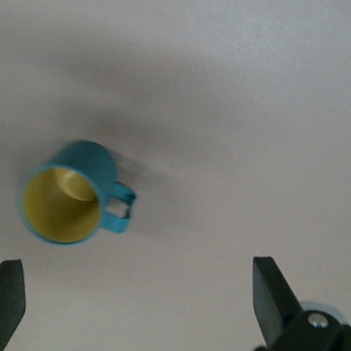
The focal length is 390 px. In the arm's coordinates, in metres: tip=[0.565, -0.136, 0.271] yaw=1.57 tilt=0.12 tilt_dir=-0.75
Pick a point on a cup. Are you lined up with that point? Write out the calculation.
Cup: at (76, 193)
Spot straight below the gripper: (172, 126)
Offset right in the picture ≈ -0.114 m
Offset up in the picture ≈ -0.080 m
Picture right, in the arm's axes = (cos(yaw), sin(yaw)) = (cos(1.57), sin(1.57)) = (0.001, 1.000)
Picture up, in the arm's axes = (-sin(yaw), cos(yaw)) = (-1.000, 0.001)
Move = offset right × picture right + offset up × picture up = -0.114 × (0.001, 1.000) + (-0.080) × (-1.000, 0.001) = (0.080, -0.114) m
Goal = tip + move = (0.565, -0.136) + (0.080, -0.114) = (0.645, -0.250) m
Distance to move = √(0.080² + (-0.114)²) = 0.139 m
Lined up (within 0.02 m)? 0.139 ≥ 0.02, so no
